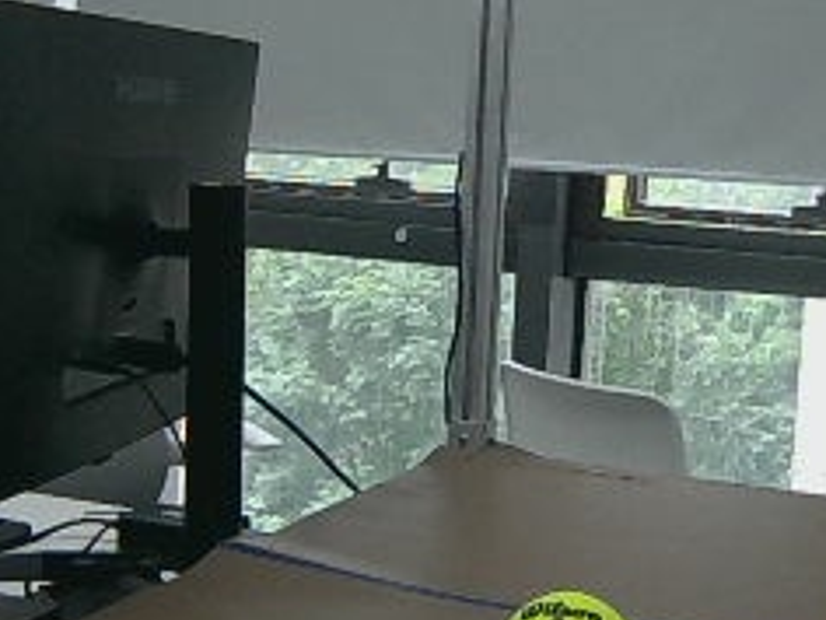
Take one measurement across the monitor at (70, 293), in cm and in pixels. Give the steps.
Real span ~ 31.2 cm
Endpoints: (56, 477), (92, 16)
Apparent span = sqrt((92 - 56)**2 + (477 - 16)**2) = 462 px
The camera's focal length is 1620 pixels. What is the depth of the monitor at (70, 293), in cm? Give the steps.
Depth = focal length * real span / apparent span = 1620 * 31.2 / 462 = 109.4 cm
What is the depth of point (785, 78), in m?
2.536
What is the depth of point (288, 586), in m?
0.983
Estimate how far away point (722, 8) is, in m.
2.554
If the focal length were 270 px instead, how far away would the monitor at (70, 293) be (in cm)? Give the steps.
Depth = focal length * real span / apparent span = 270 * 31.2 / 462 = 18.2 cm
